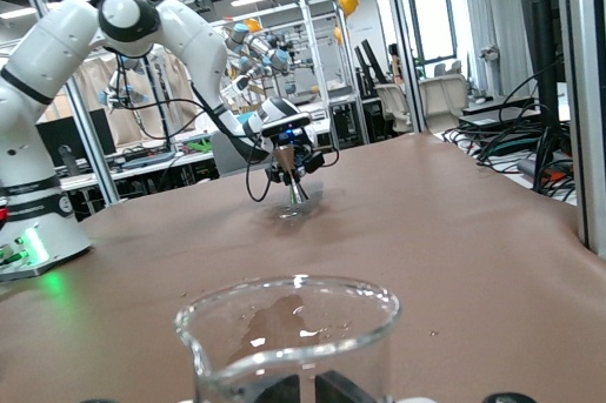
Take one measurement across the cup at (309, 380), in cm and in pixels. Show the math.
Physical size ~ 4.2 cm
Edges: (195, 380), (386, 380)
Size in the image = 386 - 195 = 191 px
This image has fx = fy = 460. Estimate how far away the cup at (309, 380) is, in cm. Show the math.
Distance = focal length * physical size / size in the image = 460 * 4.2 / 191 = 10.1 cm
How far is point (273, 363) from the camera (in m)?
0.097
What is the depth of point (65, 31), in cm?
94.8
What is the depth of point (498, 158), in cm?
110.3
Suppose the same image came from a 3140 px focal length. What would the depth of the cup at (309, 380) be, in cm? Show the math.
Distance = focal length * physical size / size in the image = 3140 * 4.2 / 191 = 69.0 cm
